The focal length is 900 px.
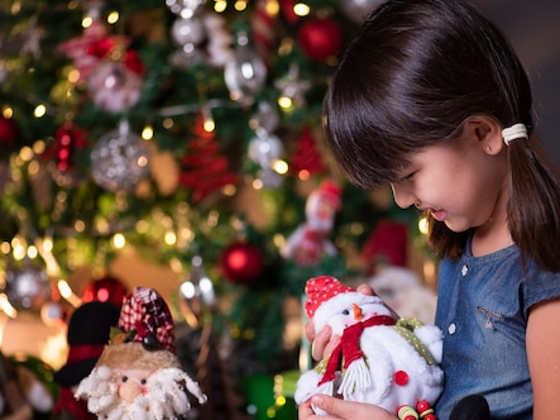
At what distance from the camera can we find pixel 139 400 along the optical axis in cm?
121

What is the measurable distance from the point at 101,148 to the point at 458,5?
1.47m

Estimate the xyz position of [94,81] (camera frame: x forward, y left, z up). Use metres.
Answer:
(2.35, 0.48, 0.33)

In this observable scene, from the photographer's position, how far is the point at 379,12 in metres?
1.03

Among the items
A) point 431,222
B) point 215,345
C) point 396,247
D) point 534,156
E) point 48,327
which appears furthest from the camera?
point 48,327

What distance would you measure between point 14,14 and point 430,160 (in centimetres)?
185

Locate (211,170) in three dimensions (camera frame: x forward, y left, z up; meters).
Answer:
(2.53, 0.19, 0.11)

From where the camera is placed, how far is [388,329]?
1114mm

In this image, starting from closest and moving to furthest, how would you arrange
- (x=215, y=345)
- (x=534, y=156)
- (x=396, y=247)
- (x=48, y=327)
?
1. (x=534, y=156)
2. (x=215, y=345)
3. (x=396, y=247)
4. (x=48, y=327)

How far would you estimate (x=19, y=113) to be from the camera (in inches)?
98.9

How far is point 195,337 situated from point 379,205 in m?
0.76

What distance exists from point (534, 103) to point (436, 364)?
13.3 inches

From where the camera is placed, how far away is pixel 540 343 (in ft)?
3.01

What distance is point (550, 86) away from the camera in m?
2.68

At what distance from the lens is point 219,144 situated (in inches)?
103

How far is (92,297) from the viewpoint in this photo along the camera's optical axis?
224cm

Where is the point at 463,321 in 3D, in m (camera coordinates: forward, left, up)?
(1.07, -0.22, -0.13)

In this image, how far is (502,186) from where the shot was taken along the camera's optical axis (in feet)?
3.30

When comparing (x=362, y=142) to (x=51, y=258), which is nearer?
(x=362, y=142)

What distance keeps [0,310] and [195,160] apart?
76 centimetres

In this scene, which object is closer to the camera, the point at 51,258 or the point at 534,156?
the point at 534,156

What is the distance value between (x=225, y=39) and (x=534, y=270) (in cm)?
155

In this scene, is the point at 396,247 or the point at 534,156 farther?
the point at 396,247
